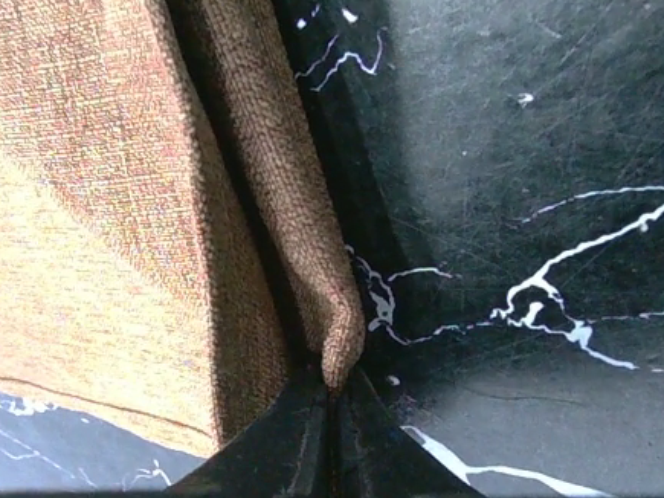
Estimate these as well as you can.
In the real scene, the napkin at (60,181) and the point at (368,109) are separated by 6.9 cm, point to point.
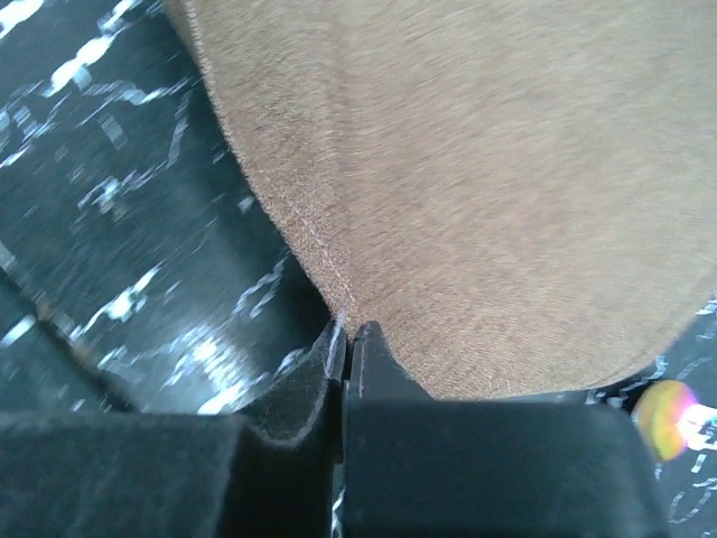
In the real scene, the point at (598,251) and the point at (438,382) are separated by 11.1 cm, point to point.
